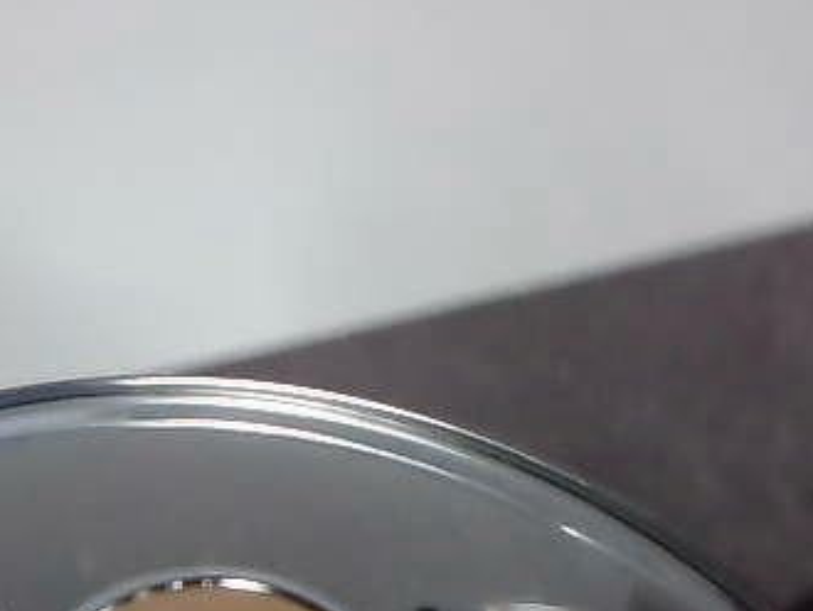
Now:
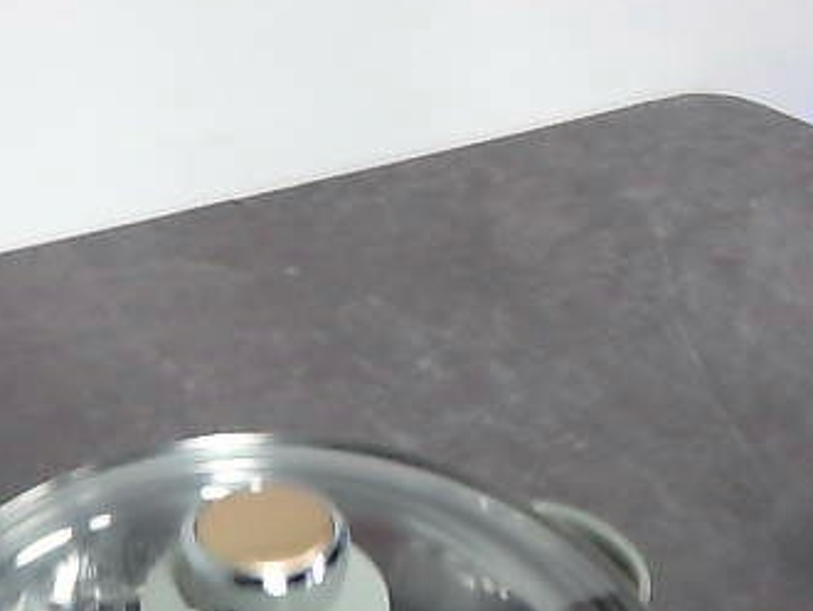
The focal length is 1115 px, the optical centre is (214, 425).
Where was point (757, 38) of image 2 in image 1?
out of view
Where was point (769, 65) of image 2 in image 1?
out of view
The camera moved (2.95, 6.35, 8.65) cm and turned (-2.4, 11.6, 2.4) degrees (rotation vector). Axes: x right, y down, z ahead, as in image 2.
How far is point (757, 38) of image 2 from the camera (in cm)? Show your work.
Match in image 1: out of view, so can't triangulate
Depth: about 110.1 cm
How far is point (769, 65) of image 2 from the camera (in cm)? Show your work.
Match in image 1: out of view, so can't triangulate
Depth: about 112.9 cm
